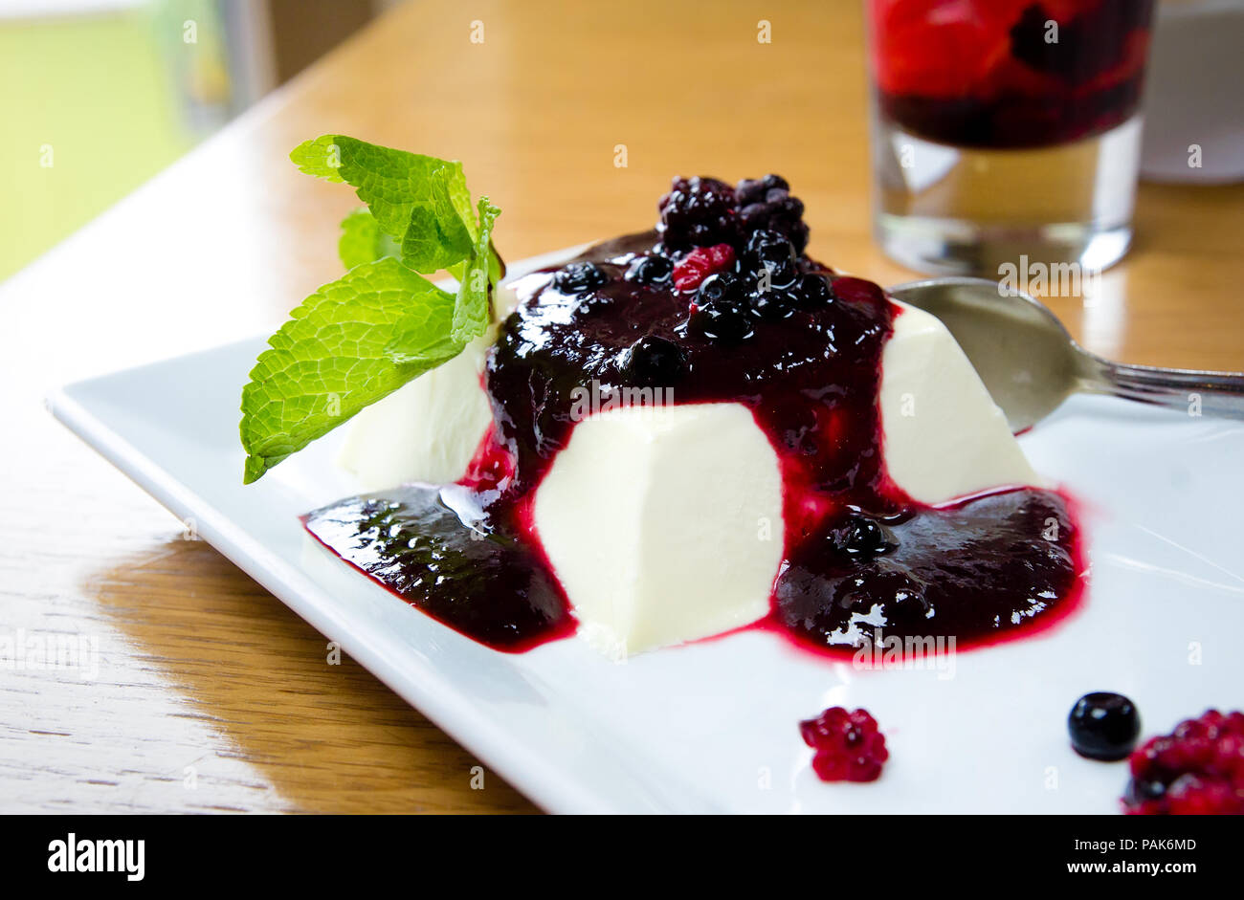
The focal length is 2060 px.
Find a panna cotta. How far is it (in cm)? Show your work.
Position in the image: (704, 456)
Opposite edges: (344, 450), (1065, 506)
Size in the image = √((1065 − 344)² + (506 − 450)²) = 723 px
Physical size ≈ 9.6 cm
Distance from the camera = focal length × physical size ÷ size in the image = 2060 × 9.6 ÷ 723 = 27.4 cm
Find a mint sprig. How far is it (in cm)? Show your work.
Position in the image: (372, 297)
Opposite edges: (250, 481), (455, 163)
Size in the image = √((455 − 250)² + (481 − 163)²) = 378 px
Physical size ≈ 5.1 cm
Distance from the camera = focal length × physical size ÷ size in the image = 2060 × 5.1 ÷ 378 = 27.8 cm
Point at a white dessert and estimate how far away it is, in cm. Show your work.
Position in the image: (689, 481)
Opposite edges: (366, 486), (1023, 456)
Size in the image = √((1023 − 366)² + (486 − 456)²) = 658 px
Physical size ≈ 8.6 cm
Distance from the camera = focal length × physical size ÷ size in the image = 2060 × 8.6 ÷ 658 = 26.9 cm
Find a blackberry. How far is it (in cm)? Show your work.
Position in the image: (771, 210)
Opposite edges: (739, 185), (807, 237)
Size in the image = √((807 − 739)² + (237 − 185)²) = 86 px
Physical size ≈ 1.2 cm
Distance from the camera = focal length × physical size ÷ size in the image = 2060 × 1.2 ÷ 86 = 28.7 cm
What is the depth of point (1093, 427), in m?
0.303
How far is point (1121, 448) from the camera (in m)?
0.296
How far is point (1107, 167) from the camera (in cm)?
36.6
